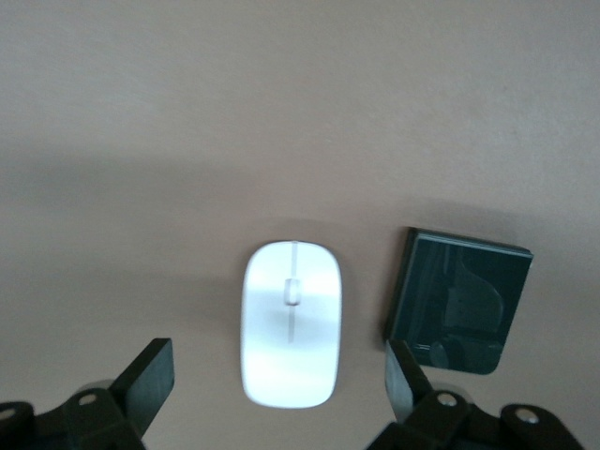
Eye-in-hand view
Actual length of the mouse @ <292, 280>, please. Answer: It's about 10.5cm long.
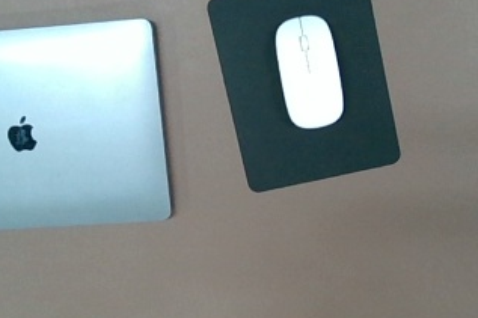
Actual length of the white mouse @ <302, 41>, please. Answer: It's about 11.1cm long.
